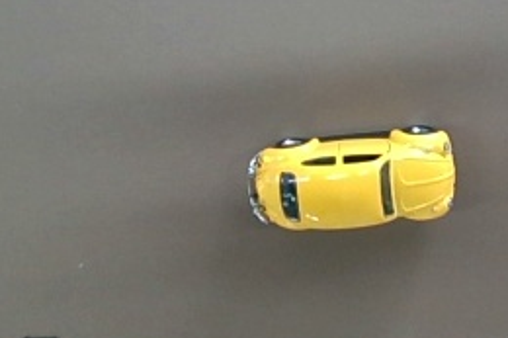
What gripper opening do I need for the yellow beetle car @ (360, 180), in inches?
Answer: 2 in.
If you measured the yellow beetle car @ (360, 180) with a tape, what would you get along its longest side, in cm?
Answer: 11 cm.
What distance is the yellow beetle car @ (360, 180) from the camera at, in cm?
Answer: 39 cm.
